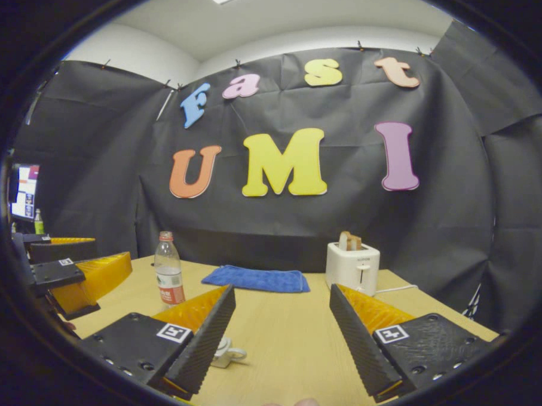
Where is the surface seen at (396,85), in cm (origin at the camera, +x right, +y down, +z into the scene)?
(55.4, -61.8, 55.7)

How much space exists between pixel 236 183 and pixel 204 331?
76.7 centimetres

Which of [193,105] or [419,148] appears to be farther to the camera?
[193,105]

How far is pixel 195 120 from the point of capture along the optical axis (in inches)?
38.20

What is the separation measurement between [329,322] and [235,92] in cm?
121.0

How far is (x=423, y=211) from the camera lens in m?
0.529

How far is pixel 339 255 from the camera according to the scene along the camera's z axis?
472mm

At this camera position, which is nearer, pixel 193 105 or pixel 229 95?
pixel 229 95

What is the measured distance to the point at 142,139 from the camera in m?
0.966

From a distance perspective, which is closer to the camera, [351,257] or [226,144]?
[351,257]

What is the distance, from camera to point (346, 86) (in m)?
0.667

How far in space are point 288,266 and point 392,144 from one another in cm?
67.3

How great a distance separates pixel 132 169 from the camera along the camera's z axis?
0.920m

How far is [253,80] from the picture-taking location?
86.3cm

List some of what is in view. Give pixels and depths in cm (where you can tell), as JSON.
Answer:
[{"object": "bottle", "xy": [169, 270], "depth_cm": 35.2}, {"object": "teapot", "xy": [227, 351]}]

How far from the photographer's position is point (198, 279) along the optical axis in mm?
611

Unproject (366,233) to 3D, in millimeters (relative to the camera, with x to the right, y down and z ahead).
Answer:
(349, 129, 625)

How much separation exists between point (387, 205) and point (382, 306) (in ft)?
1.995
